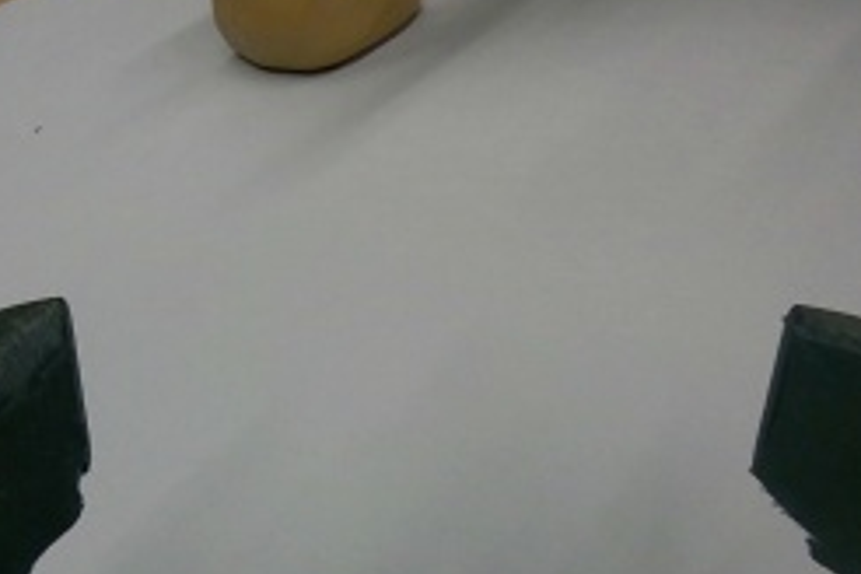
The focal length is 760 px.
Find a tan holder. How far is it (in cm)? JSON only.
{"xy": [316, 12], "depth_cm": 26.5}
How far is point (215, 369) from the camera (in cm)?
18.5
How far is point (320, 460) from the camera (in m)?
0.161
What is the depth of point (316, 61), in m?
0.279
